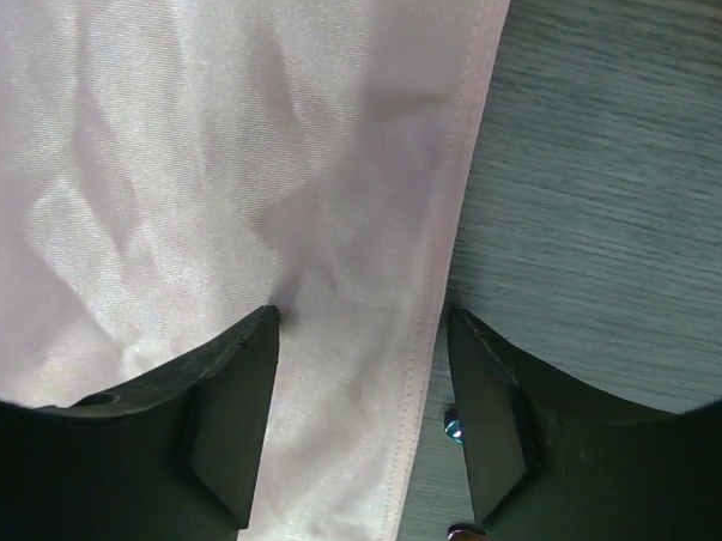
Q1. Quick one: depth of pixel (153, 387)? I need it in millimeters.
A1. 84 millimeters

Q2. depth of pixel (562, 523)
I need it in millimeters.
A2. 68 millimeters

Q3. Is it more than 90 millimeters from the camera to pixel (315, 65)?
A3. yes

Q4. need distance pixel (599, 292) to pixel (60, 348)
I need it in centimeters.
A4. 17.8 centimeters

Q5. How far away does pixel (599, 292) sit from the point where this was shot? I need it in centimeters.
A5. 14.4 centimeters

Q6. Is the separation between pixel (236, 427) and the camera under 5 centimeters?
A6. no

